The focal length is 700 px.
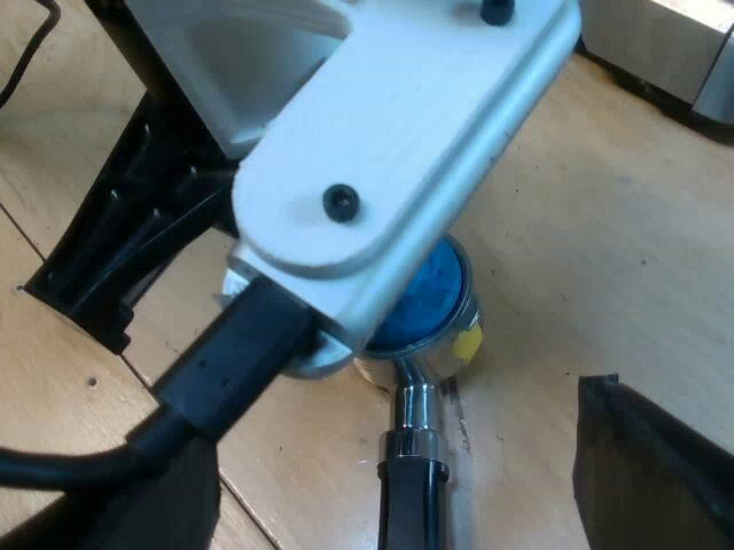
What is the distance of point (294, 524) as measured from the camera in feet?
0.864

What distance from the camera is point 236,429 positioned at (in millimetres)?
285

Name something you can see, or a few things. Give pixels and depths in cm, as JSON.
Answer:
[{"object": "tamper", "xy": [424, 292], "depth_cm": 24.4}, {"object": "dark handle", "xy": [411, 504], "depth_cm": 23.5}, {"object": "holder", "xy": [440, 332], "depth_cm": 24.1}]

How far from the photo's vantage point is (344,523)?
260mm

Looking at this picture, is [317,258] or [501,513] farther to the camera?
[501,513]

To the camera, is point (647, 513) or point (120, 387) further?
point (120, 387)

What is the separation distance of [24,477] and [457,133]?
0.268ft

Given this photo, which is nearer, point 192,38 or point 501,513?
point 192,38

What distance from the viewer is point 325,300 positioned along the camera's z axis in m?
0.117

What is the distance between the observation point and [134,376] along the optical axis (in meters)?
0.304

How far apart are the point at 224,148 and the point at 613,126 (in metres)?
0.214

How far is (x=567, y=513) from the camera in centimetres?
25.0

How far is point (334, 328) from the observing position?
120mm

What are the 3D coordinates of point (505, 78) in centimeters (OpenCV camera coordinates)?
(2.2, -3.6, 12.0)

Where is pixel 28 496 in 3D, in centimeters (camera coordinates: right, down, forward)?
(-14.2, 8.5, 28.7)

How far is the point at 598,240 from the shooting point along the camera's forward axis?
0.299 metres

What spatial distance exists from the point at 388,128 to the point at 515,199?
20.4 centimetres

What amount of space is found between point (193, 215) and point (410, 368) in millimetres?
106
